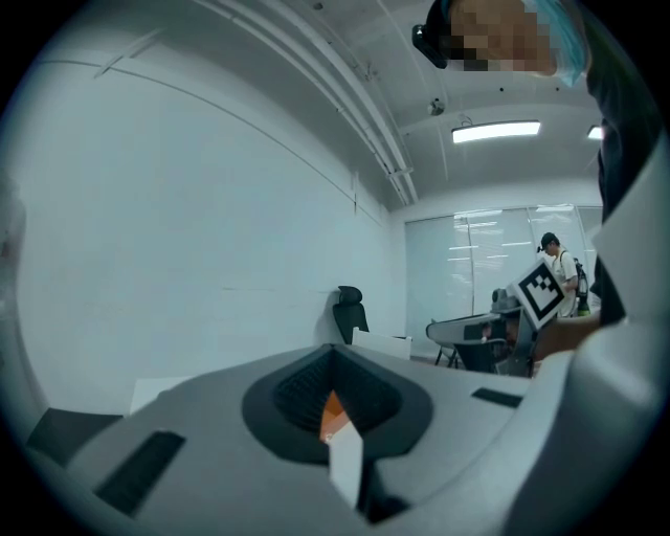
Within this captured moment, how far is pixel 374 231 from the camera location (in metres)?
2.26

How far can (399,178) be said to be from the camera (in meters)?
2.19

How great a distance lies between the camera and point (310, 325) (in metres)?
1.16

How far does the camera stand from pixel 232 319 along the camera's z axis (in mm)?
727

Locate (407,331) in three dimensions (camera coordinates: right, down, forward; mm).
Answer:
(1305, 1098, 2458)

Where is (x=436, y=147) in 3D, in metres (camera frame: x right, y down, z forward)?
(1.877, -2.177, 2.129)

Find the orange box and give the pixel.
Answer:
(333, 415)

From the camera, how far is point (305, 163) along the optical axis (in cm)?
120.2

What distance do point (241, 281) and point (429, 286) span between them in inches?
104.67

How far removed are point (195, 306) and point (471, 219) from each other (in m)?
3.46

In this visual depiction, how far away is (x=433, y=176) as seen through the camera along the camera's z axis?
8.221ft

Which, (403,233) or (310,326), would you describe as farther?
(403,233)

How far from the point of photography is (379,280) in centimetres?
227.2

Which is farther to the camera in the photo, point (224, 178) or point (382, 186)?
point (382, 186)

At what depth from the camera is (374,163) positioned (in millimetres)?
2615

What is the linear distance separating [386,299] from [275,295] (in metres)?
2.02

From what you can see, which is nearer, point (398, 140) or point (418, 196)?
point (398, 140)

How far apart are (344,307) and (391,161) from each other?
1.94 metres
